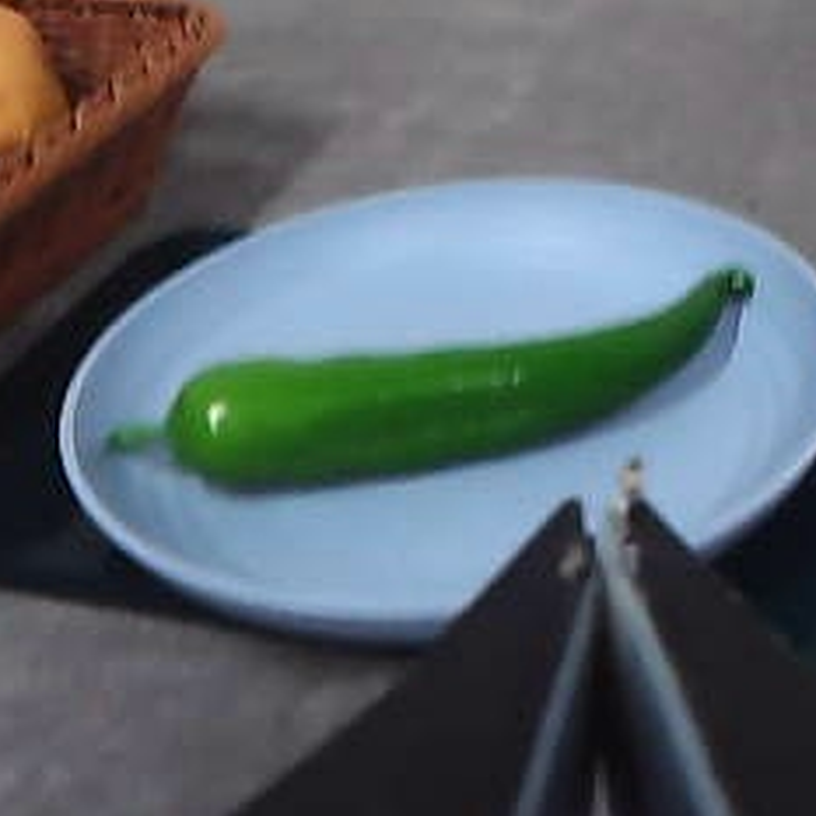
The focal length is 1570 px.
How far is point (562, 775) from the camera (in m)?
0.102
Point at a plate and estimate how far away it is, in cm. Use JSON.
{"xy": [499, 257], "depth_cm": 47.9}
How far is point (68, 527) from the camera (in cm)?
39.3
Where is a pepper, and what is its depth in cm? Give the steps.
Position in the image: (358, 415)
Edges: (170, 445), (700, 344)
Size in pixels = √((700 - 170)² + (445 - 344)²) = 540 px
Real size ≈ 13.8 cm
Distance from the camera = focal length × real size / size in pixels = 1570 × 13.8 / 540 = 40.1 cm
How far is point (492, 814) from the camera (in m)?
0.082
